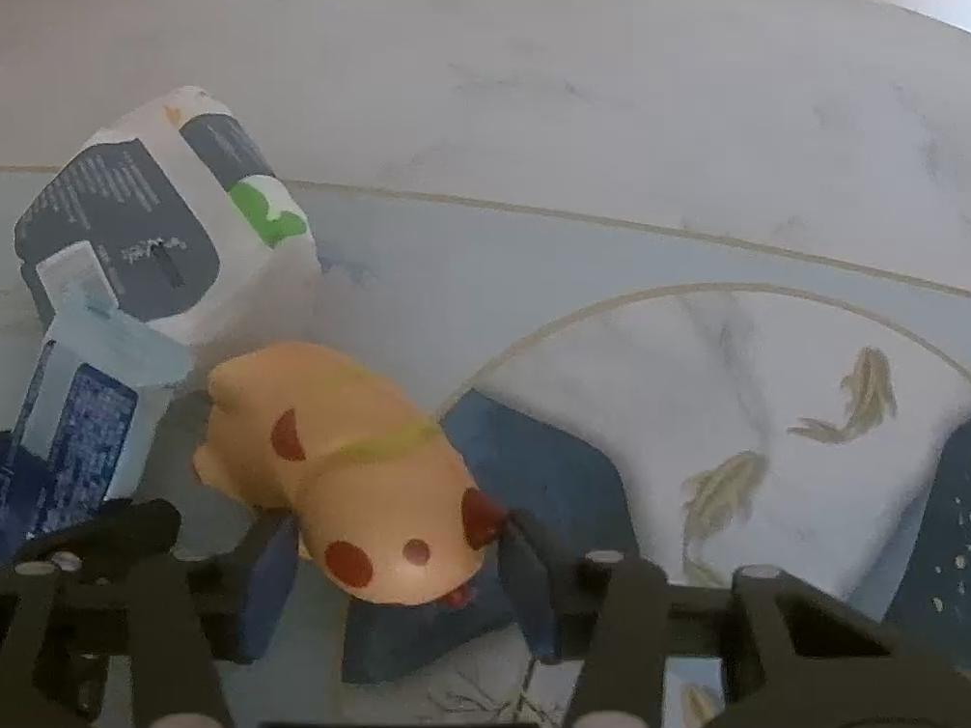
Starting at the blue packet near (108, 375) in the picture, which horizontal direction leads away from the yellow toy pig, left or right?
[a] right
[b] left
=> b
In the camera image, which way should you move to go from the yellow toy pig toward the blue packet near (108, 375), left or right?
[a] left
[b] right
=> a
